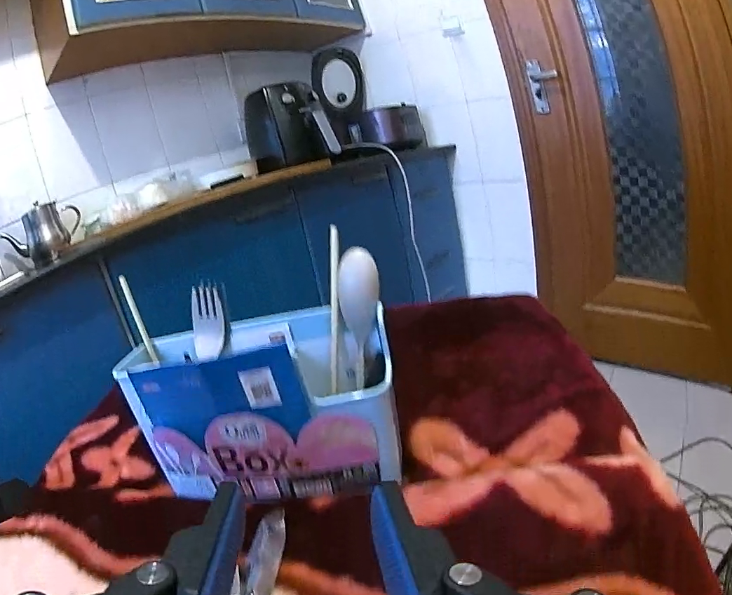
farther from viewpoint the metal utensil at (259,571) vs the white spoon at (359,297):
The white spoon.
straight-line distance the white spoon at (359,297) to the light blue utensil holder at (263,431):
10.6 cm.
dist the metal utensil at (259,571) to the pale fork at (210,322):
17.8 cm.
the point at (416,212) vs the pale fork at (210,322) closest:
The pale fork at (210,322).
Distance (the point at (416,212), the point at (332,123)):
40.7 cm.
